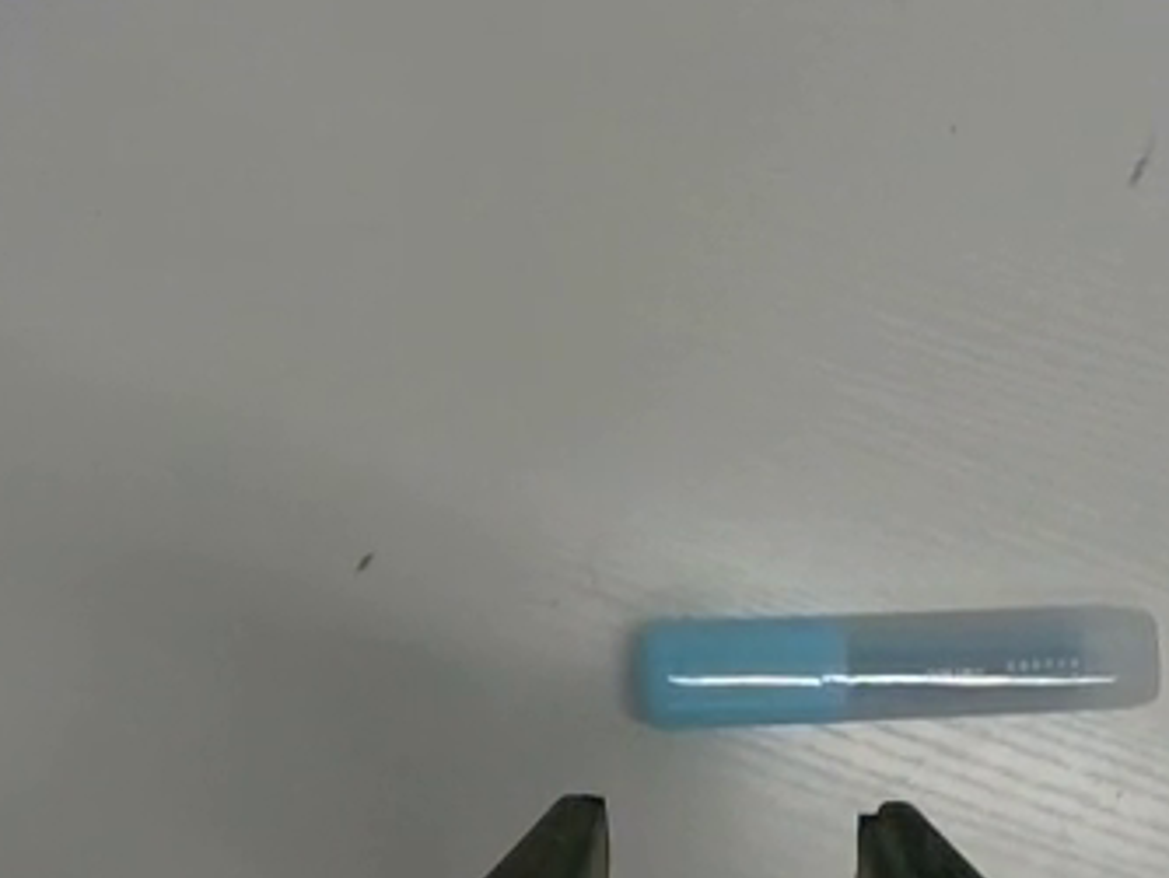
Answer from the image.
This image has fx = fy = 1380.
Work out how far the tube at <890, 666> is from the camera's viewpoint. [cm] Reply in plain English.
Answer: Along the camera's viewing axis, the tube at <890, 666> is 30.6 cm out.
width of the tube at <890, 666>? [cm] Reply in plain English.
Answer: The estimated width of the tube at <890, 666> is 2.4 cm.
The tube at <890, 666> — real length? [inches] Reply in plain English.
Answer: The maximum extent of the tube at <890, 666> is roughly 4.7 in.
